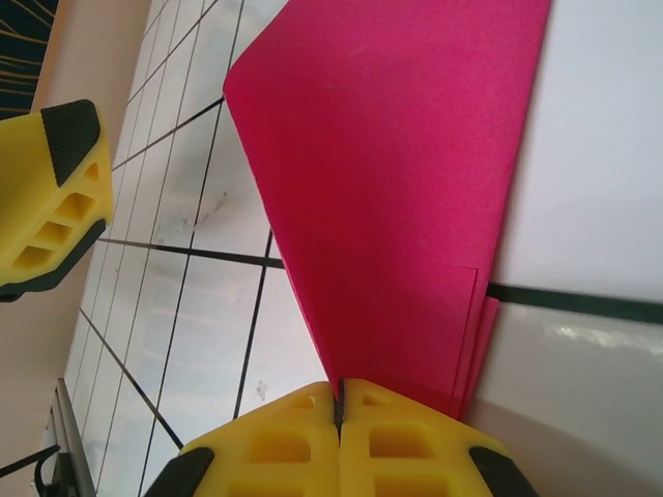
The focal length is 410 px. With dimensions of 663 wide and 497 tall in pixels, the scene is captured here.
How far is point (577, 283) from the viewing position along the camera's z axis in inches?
3.08

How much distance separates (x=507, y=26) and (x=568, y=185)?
4.6cm

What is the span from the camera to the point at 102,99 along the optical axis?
24.25 inches

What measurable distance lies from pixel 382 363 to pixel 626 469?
5.3 centimetres

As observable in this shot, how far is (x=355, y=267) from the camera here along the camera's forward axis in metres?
0.121

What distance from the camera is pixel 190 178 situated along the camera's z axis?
285 mm

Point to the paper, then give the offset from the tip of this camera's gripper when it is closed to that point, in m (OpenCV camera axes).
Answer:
(394,186), offset (0.016, -0.053, 0.024)

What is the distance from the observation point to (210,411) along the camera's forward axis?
0.191 m

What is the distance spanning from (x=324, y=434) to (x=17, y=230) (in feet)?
0.386

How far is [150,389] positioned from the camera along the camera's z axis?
0.264 m

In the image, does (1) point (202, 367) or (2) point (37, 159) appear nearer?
(2) point (37, 159)

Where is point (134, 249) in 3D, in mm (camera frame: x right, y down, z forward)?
(-183, -4, 379)

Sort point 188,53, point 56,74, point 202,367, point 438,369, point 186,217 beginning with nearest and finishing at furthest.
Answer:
point 438,369 → point 202,367 → point 186,217 → point 188,53 → point 56,74

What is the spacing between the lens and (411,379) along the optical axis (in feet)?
0.326

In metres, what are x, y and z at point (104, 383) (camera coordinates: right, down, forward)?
(-0.208, 0.120, 0.372)

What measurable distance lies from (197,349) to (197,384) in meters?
0.019

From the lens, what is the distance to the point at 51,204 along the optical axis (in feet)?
0.410

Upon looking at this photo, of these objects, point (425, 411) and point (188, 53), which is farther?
point (188, 53)
